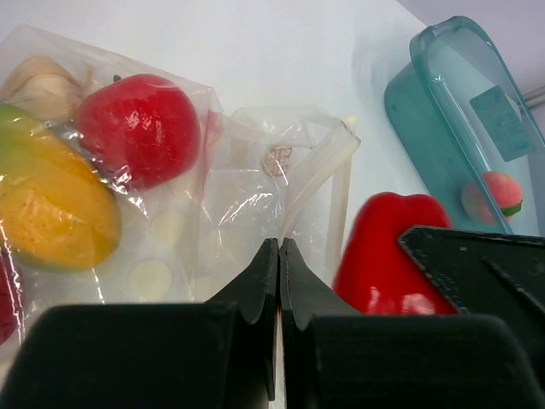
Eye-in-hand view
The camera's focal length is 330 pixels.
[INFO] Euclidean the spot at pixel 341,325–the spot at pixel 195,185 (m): 0.258
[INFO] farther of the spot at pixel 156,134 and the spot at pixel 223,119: spot at pixel 223,119
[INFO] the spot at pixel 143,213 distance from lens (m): 0.252
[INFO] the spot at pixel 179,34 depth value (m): 0.312
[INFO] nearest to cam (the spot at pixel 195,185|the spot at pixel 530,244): spot at pixel 530,244
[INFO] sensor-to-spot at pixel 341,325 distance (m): 0.033
